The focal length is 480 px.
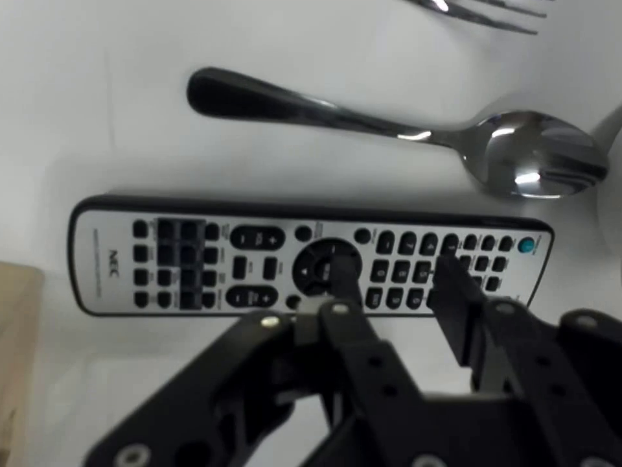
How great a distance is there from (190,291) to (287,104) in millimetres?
85

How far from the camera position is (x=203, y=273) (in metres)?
0.193

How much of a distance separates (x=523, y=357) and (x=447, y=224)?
0.113 m

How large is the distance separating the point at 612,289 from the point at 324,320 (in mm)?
221

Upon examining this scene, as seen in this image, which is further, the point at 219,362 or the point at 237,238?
the point at 237,238

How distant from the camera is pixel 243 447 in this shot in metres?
0.102

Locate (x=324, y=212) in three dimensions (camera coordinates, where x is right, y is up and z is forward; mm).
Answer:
(5, 9, 195)

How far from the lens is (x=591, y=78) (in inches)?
8.28

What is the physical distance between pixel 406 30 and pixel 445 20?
0.016 m

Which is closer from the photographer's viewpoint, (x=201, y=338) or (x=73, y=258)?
(x=73, y=258)

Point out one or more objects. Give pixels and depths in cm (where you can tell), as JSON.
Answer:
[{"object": "spoon", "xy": [527, 155], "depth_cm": 20.6}, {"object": "central button", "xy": [323, 268]}, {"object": "remote", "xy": [284, 259], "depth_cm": 19.8}]

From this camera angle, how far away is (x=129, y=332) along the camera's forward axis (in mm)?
221

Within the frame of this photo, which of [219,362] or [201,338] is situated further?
[201,338]

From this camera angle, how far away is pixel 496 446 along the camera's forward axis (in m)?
0.084

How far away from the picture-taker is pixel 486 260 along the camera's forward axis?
0.218 metres

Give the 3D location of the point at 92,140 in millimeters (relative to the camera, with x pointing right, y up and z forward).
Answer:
(-83, 36, 181)

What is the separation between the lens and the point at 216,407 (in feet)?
0.298

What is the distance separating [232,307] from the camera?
0.202 meters
